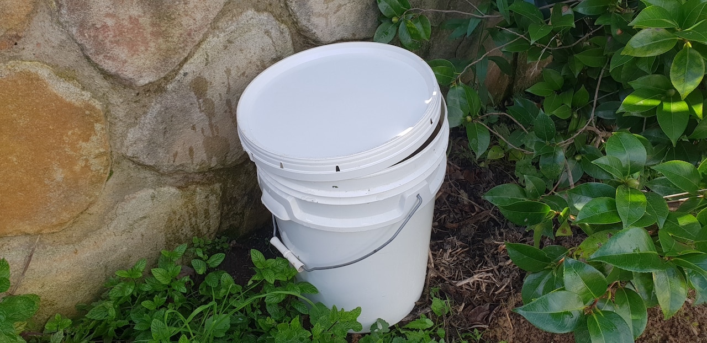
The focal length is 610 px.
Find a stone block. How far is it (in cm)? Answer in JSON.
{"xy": [207, 98], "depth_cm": 103.6}
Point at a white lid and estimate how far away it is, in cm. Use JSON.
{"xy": [338, 111], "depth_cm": 92.1}
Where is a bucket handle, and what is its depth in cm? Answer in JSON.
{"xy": [304, 267], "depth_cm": 105.9}
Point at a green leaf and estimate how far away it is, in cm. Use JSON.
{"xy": [631, 251], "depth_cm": 67.6}
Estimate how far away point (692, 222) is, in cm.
71.4
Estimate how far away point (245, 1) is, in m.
1.00
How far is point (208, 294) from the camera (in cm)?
110.1
